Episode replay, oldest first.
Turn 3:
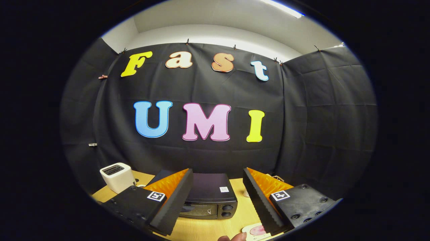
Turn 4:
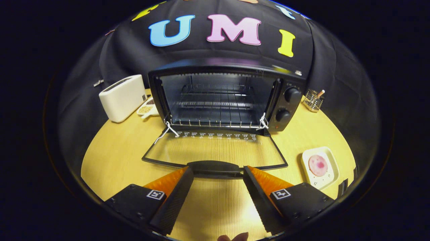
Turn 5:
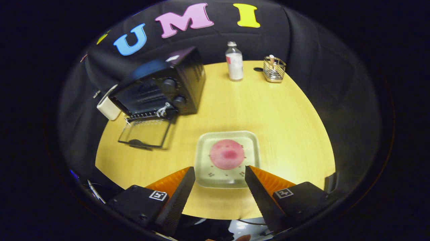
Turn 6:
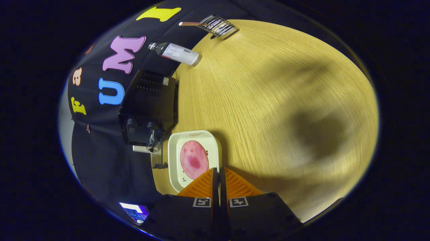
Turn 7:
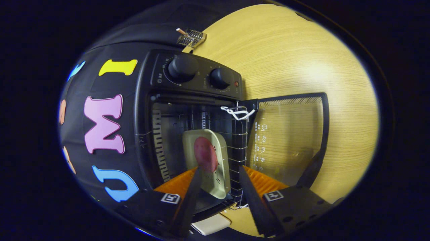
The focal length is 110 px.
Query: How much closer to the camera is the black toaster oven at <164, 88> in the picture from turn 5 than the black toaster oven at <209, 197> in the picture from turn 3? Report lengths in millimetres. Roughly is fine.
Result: 43 mm
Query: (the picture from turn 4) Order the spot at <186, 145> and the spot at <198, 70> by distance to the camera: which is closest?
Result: The spot at <198, 70>
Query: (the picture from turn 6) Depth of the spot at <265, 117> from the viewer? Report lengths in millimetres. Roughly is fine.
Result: Approximately 128 mm
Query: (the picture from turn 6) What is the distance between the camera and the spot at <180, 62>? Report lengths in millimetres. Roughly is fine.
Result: Approximately 291 mm
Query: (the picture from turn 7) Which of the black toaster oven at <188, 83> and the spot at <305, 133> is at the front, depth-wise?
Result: The black toaster oven at <188, 83>
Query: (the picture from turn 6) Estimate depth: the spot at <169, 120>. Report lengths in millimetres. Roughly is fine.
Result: Approximately 304 mm
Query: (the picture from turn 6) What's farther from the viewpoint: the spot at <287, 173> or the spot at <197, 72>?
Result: The spot at <197, 72>
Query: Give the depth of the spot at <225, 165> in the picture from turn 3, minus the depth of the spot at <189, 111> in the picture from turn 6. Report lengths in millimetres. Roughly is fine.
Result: 544 mm
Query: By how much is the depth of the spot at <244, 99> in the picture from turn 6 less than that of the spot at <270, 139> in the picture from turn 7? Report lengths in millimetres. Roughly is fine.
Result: 31 mm
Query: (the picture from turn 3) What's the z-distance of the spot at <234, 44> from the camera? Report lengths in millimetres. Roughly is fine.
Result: Approximately 933 mm
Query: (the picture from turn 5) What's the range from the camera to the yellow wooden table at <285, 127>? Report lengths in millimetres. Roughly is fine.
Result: Approximately 269 mm
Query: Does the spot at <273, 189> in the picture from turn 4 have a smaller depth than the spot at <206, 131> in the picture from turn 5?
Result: Yes
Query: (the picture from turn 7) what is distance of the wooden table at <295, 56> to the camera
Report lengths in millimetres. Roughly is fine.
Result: Approximately 122 mm
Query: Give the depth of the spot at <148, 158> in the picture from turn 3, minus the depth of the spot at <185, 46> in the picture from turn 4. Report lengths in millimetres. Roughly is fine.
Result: 211 mm
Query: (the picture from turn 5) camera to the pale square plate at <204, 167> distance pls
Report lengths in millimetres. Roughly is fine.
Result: Approximately 251 mm
